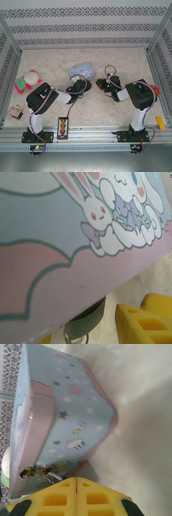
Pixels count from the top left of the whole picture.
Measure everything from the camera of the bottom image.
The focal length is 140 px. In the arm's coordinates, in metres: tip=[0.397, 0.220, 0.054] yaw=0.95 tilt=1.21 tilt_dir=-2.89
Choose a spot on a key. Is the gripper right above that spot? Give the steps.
Key: pixel (37, 470)
Going straight down, the gripper lands at: (124, 480)
Offset right in the image ≈ -0.064 m
Offset up in the image ≈ 0.006 m
Image right, in the arm's axes = (cos(yaw), sin(yaw)) = (cos(0.95), sin(0.95)) = (0.582, 0.813)
Image up, in the arm's axes = (-sin(yaw), cos(yaw)) = (-0.813, 0.582)
Move = offset right × image right + offset up × image up = -0.064 × (0.582, 0.813) + 0.006 × (-0.813, 0.582) = (-0.042, -0.049) m
New position = tip + move = (0.397, 0.220) + (-0.042, -0.049) = (0.355, 0.171) m
Length of the move = √((-0.042)² + (-0.049)²) = 0.065 m
Lined up (within 0.02 m)? 0.065 ≥ 0.02, so no
